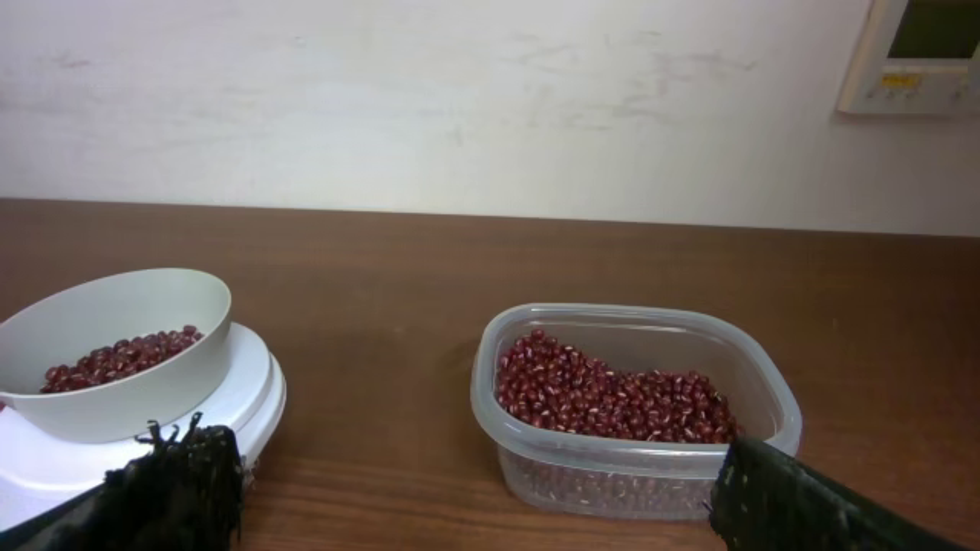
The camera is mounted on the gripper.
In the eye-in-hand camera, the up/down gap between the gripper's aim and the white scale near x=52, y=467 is 122 mm down.
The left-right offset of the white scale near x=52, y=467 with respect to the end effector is 221 mm to the left.
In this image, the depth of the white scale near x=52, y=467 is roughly 251 mm.
